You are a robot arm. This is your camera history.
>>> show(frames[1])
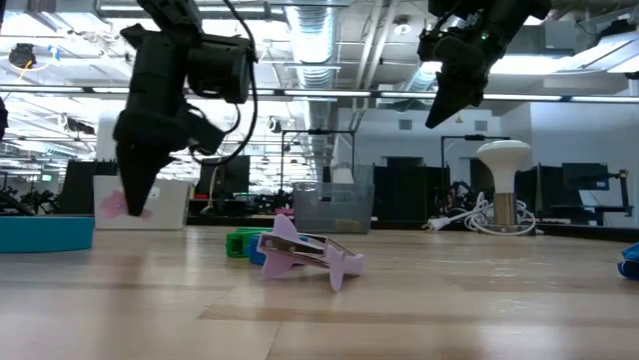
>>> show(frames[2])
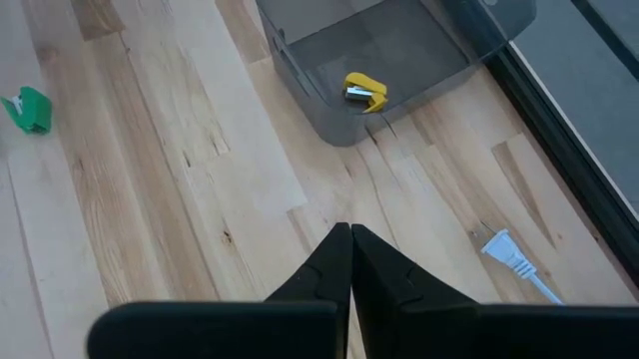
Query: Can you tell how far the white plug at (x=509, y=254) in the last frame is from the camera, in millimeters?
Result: 259 millimetres
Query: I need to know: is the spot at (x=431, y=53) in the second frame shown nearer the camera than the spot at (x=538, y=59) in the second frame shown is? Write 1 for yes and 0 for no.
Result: 1
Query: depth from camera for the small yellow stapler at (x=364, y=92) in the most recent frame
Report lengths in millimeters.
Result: 297 millimetres
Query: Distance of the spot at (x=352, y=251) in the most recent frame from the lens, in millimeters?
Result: 85 millimetres
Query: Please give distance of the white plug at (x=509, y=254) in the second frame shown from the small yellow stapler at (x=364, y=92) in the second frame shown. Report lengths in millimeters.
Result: 183 millimetres
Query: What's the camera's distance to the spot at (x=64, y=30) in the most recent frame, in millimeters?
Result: 314 millimetres
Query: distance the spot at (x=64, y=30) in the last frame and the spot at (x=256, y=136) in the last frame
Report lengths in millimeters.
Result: 221 millimetres
